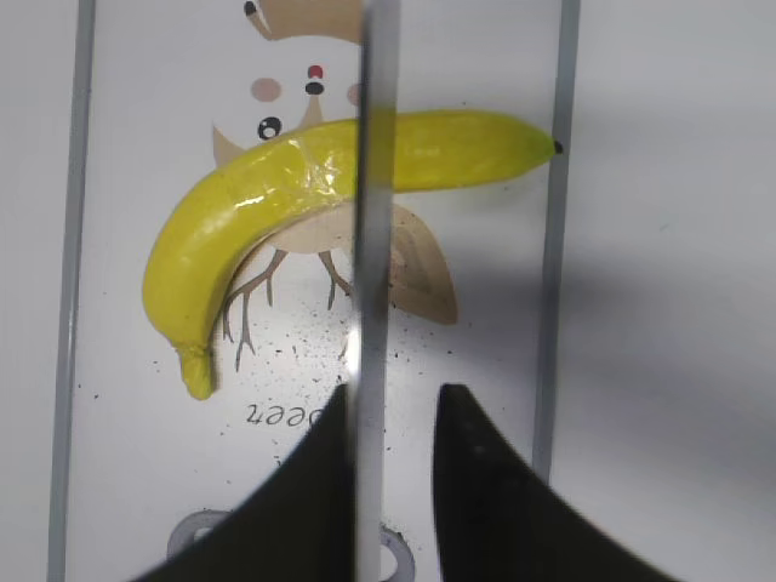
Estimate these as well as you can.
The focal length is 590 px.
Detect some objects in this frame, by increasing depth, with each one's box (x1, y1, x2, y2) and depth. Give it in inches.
1. yellow banana: [143, 110, 558, 399]; 9.5 in
2. white tray: [62, 0, 561, 582]; 10.8 in

